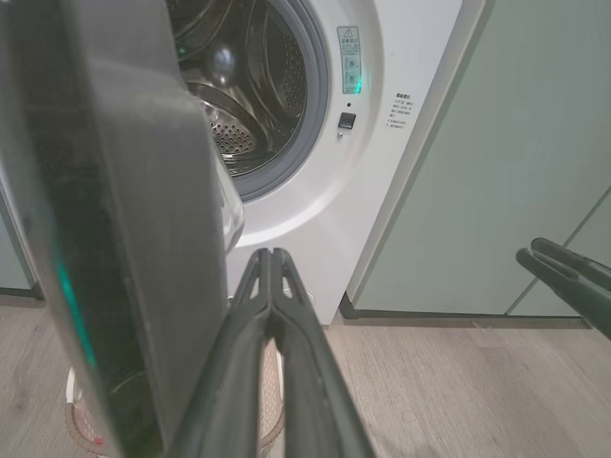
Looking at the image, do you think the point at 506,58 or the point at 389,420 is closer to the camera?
the point at 506,58

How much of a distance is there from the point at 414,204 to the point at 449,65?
218 millimetres

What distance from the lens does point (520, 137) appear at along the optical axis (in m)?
0.503

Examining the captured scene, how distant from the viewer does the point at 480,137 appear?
1.608 feet

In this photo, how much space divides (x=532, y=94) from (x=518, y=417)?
0.645 metres

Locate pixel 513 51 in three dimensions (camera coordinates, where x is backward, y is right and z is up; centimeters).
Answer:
(-41.9, 27.5, 23.4)

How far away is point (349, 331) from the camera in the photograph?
76.7 centimetres

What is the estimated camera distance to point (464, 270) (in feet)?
2.239

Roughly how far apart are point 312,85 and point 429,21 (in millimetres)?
156

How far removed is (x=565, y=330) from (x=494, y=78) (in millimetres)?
873

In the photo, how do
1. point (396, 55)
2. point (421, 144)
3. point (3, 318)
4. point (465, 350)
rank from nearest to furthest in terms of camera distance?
1. point (396, 55)
2. point (421, 144)
3. point (3, 318)
4. point (465, 350)

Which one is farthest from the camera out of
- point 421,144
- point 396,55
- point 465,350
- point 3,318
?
point 465,350

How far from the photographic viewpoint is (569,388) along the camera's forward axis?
78.0 centimetres

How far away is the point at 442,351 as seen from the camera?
786 mm

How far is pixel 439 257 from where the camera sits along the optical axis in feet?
2.122

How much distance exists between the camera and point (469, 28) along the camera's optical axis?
396mm

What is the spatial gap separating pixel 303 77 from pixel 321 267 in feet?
1.109

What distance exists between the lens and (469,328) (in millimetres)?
872

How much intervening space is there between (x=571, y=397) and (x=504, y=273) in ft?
1.174

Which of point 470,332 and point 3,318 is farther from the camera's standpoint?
point 470,332

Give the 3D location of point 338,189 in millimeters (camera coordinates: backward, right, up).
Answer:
(-506, 52, 62)

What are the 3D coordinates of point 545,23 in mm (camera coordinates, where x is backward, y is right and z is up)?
(-407, 311, 267)

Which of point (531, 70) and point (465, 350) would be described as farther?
point (465, 350)
